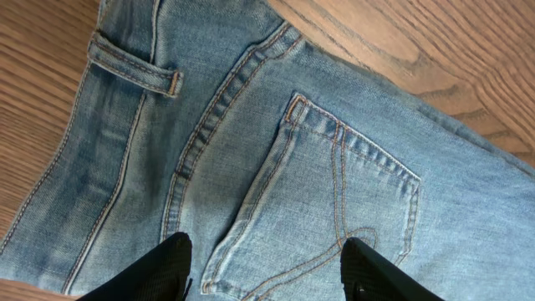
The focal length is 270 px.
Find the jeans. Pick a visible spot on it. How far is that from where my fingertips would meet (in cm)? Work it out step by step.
Where the fingertips would meet: pixel (265, 247), depth ≈ 9.5 cm
Jeans: pixel (246, 145), depth ≈ 13.7 cm
Ahead = object depth − fingertip depth = 13.7 − 9.5 = 4.2 cm
Right of the fingertips ≈ -1.0 cm
Down from the fingertips ≈ -3.7 cm
Straight-line distance = √(ahead² + right² + down²) = √(4.2² + (-1.0)² + (-3.7)²) = 5.7 cm
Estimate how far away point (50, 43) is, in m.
0.147
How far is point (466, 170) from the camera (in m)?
0.196
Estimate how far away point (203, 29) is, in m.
0.118
